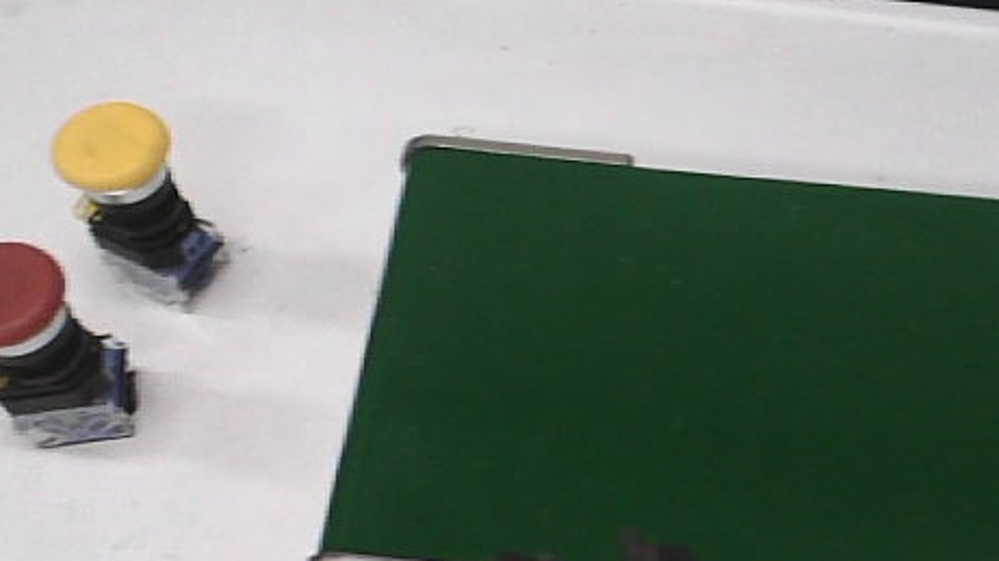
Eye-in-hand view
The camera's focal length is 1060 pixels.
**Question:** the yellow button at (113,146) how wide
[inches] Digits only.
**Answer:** 1.4

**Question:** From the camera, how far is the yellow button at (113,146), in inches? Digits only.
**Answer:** 14.0

